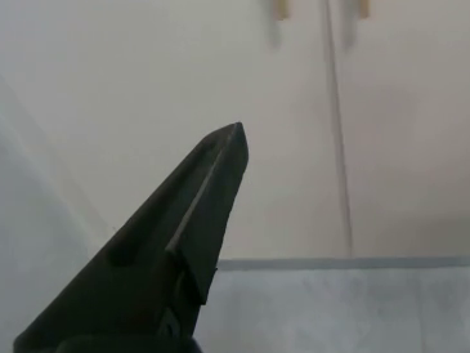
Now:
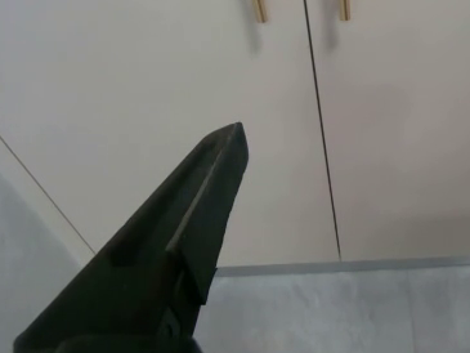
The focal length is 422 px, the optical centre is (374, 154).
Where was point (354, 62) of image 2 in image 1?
[371, 61]
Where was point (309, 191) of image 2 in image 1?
[322, 187]
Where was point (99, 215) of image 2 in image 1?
[116, 207]
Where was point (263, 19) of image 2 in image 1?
[283, 17]
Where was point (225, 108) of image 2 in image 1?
[243, 104]
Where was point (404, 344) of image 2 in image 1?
[412, 342]
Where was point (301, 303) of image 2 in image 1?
[311, 299]
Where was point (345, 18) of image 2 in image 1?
[365, 16]
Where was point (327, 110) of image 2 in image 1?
[343, 107]
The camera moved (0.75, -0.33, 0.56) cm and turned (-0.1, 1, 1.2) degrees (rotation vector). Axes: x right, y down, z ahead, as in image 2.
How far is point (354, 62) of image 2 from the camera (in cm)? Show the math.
Same point in image 1: (371, 61)
Lens distortion: small
Without the rotation = (371, 61) rotated by (0.1, -1, -1.2) degrees = (362, 60)
Shift in x = 362 − 354 = 8 px, too small to triangulate
Estimated depth ≈ 43.6 cm
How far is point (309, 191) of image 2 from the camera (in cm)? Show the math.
Same point in image 1: (322, 187)
Lens distortion: small
Without the rotation = (322, 187) rotated by (0.1, -1, -1.2) degrees = (315, 187)
Shift in x = 315 − 309 = 6 px, too small to triangulate
Estimated depth ≈ 56.6 cm
